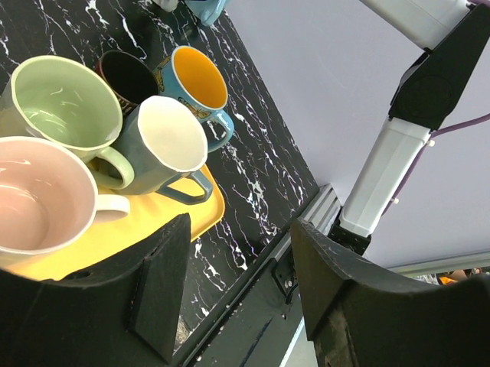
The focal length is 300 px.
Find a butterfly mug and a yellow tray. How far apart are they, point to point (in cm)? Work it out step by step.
Butterfly mug: at (187, 76), depth: about 39.4 cm
Yellow tray: at (151, 209), depth: about 37.7 cm
Difference in the image plane: about 18.0 cm
Depth difference = 39.4 - 37.7 = 1.7 cm
Total distance = sqrt(difference in the image plane^2 + depth difference^2) = sqrt(18.0^2 + 1.7^2) = 18.1 cm
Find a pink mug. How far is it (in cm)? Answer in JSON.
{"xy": [51, 202], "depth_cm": 27.0}
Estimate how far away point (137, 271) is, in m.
0.078
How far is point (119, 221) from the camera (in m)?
0.340
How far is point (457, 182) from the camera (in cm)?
68.8
